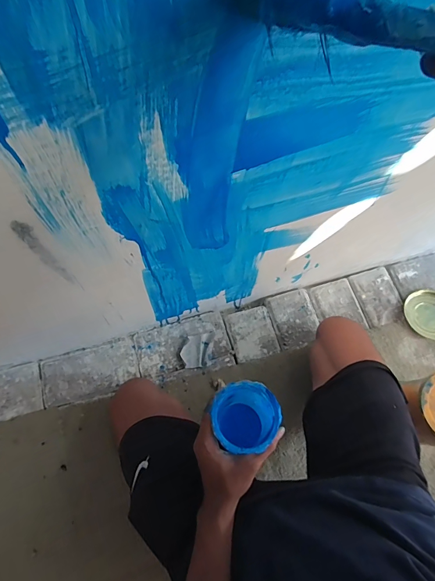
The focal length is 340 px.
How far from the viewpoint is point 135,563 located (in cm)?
64.9

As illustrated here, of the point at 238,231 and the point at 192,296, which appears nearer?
the point at 238,231

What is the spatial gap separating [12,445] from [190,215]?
0.61 meters

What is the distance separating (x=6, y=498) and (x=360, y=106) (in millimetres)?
863

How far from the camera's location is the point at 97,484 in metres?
0.69

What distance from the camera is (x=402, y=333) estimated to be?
31.69 inches

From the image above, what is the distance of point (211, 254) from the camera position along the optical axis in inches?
22.43

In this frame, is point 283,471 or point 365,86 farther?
point 283,471

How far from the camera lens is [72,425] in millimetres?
713

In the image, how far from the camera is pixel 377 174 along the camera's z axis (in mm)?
498

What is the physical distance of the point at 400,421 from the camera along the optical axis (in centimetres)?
52.2

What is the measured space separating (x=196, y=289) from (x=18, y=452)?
0.48 m

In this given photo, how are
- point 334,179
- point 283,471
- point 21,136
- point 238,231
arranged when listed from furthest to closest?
point 283,471 > point 238,231 > point 334,179 > point 21,136

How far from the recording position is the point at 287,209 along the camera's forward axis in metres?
0.52

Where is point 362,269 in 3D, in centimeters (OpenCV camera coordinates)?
(36.7, -5.2, 87.4)

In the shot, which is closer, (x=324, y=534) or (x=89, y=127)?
(x=89, y=127)

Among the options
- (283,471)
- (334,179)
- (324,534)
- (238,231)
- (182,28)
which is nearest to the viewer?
(182,28)

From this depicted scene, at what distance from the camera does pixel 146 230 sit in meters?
0.46

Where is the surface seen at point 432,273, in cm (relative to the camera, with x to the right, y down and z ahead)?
(54.7, -4.4, 87.2)

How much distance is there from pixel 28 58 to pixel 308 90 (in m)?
0.24

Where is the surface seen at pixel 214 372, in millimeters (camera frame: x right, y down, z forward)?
(-7, 183, 765)

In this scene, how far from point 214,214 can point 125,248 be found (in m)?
0.14

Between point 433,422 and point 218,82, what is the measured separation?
2.008ft
